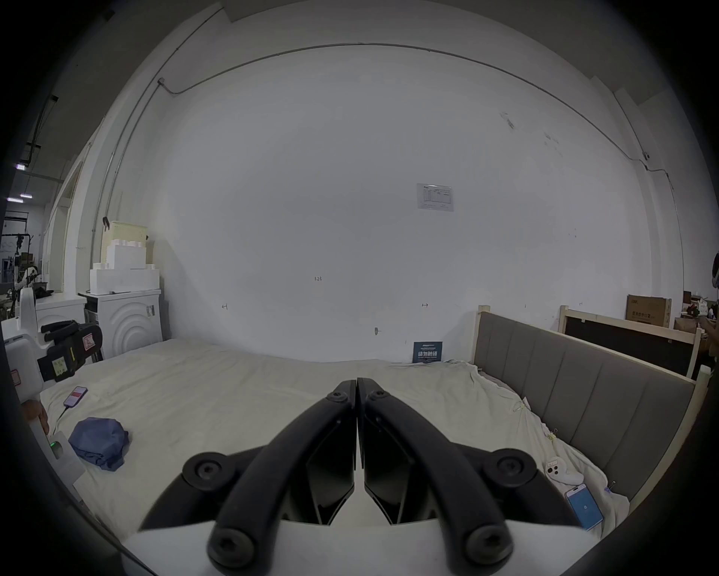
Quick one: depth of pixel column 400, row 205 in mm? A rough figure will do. 1170
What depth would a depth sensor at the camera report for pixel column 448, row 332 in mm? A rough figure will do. 1206
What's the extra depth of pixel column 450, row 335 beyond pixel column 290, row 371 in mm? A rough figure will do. 217
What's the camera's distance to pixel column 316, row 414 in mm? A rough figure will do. 70
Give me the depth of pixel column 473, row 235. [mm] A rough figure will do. 1177
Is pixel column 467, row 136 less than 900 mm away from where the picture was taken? no
